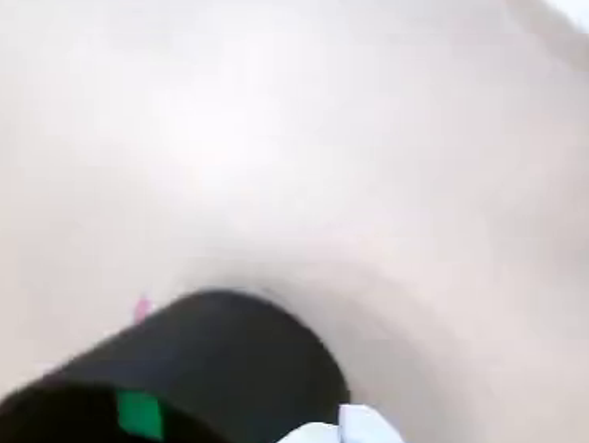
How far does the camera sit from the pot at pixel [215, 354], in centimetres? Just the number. 18.5
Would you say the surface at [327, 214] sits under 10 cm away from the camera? No.
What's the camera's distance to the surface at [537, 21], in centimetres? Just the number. 20.8
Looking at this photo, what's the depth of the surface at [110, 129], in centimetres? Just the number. 24.4
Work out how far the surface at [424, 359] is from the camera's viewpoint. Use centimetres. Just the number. 24.7
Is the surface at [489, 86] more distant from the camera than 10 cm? Yes.
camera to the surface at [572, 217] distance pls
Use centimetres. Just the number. 22.3
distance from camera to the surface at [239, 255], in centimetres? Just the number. 25.0
